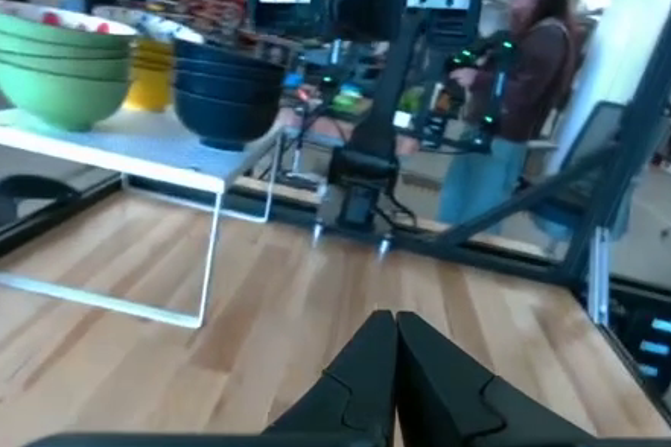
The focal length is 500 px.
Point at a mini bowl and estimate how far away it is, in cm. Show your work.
Location: (242, 90)
Edge pixels: (174, 81), (281, 96)
Span in the image = √((281 − 174)² + (96 − 81)²) = 108 px
Actual span ≈ 10.3 cm
Depth = focal length × actual span ÷ span in the image = 500 × 10.3 ÷ 108 = 47.7 cm
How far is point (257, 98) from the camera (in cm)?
48.6
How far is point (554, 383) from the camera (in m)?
0.540
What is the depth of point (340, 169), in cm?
75.7
